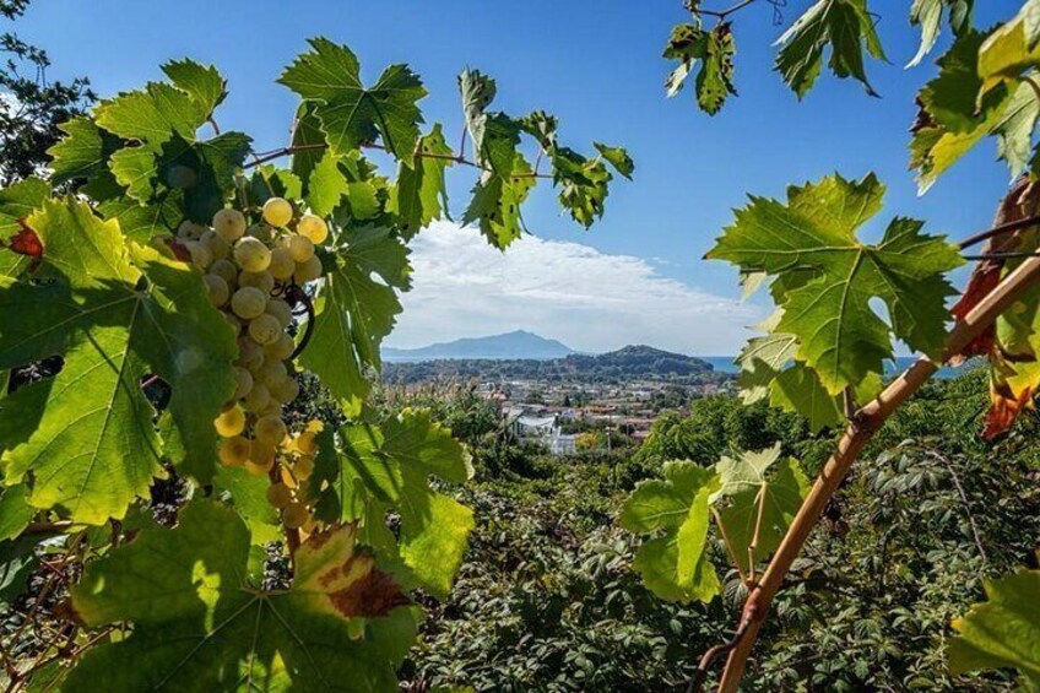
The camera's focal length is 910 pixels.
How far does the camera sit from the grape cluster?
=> About 20.3 inches.
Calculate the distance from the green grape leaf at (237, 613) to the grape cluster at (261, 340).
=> About 5.9 inches.
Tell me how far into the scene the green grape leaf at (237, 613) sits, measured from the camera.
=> About 18.9 inches.
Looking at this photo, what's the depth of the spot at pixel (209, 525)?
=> About 18.9 inches.
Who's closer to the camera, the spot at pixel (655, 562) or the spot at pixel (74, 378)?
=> The spot at pixel (74, 378).
